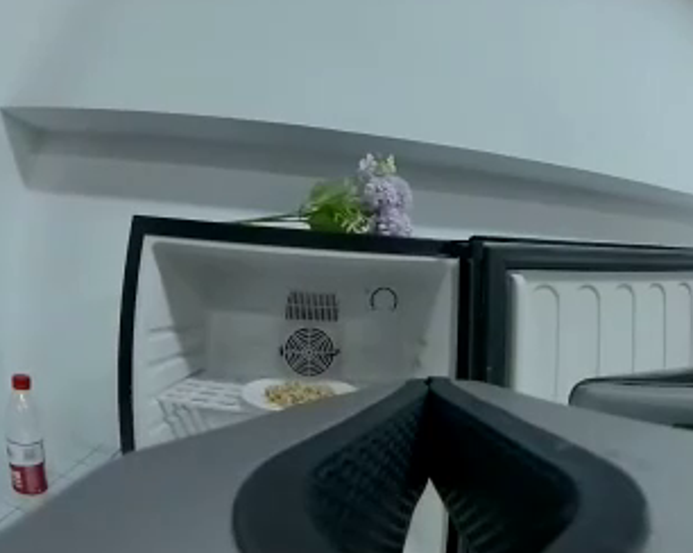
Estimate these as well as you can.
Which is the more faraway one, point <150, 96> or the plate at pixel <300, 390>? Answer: Point <150, 96> is further away.
